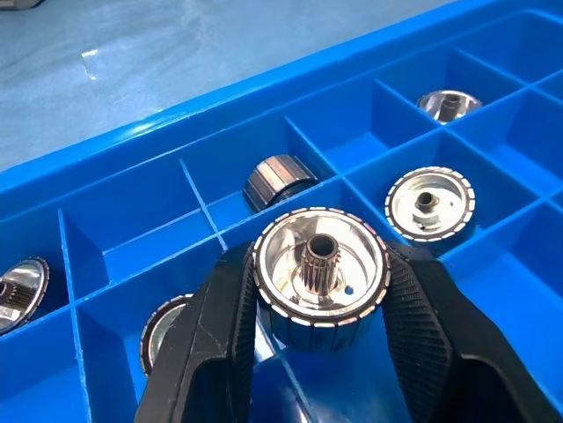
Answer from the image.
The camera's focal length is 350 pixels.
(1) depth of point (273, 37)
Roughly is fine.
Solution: 33 cm.
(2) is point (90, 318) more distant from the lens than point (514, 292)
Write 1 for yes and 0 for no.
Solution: 0
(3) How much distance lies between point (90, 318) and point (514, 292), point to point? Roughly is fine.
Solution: 16 cm.
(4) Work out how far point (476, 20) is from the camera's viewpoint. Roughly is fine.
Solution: 17 cm.
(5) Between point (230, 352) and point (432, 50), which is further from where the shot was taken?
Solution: Point (432, 50).
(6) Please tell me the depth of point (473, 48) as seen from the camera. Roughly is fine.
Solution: 18 cm.
